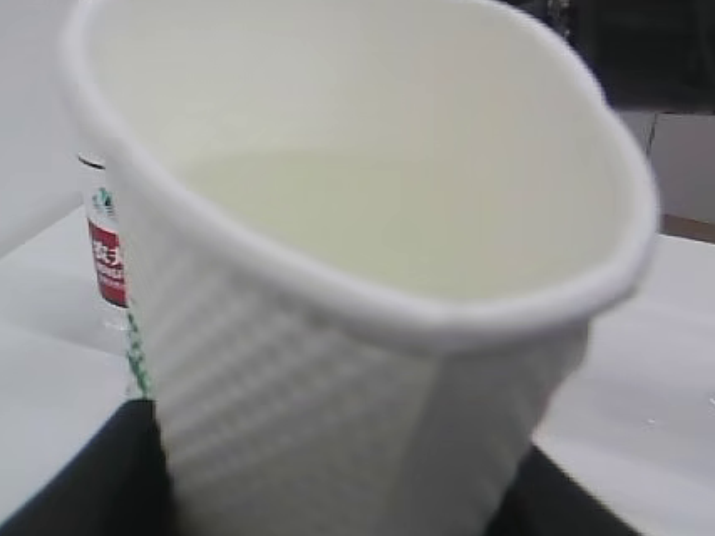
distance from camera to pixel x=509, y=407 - 2.9 inches
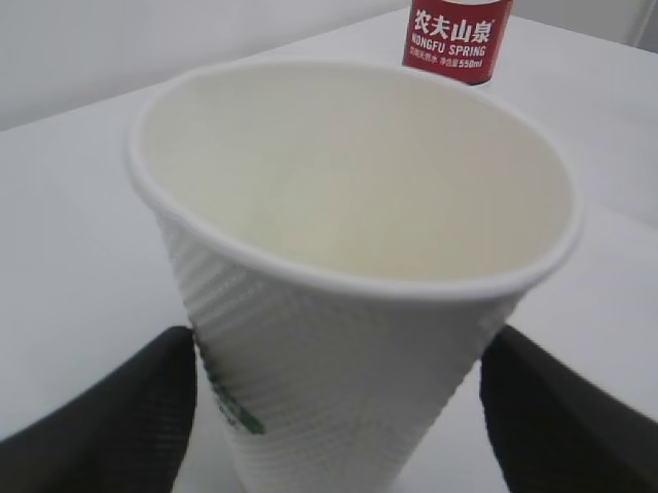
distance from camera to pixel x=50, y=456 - 2.7 inches
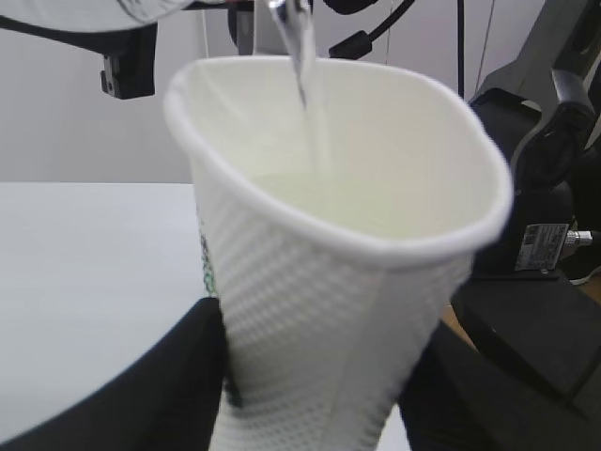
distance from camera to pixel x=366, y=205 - 5.1 inches
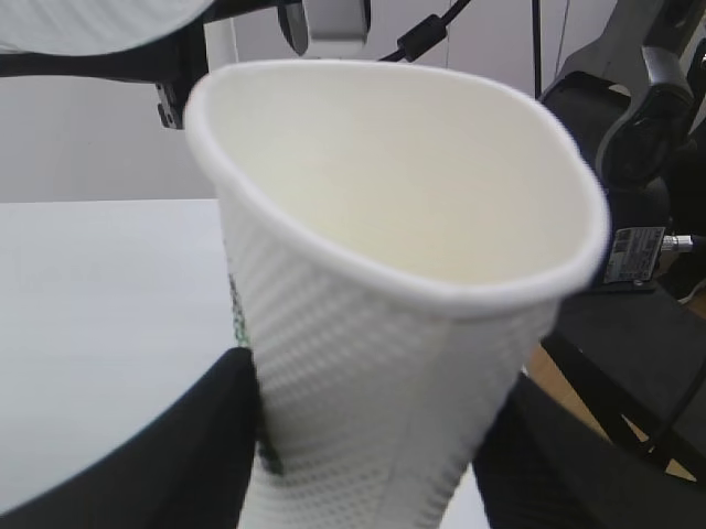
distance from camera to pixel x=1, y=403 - 15.7 inches
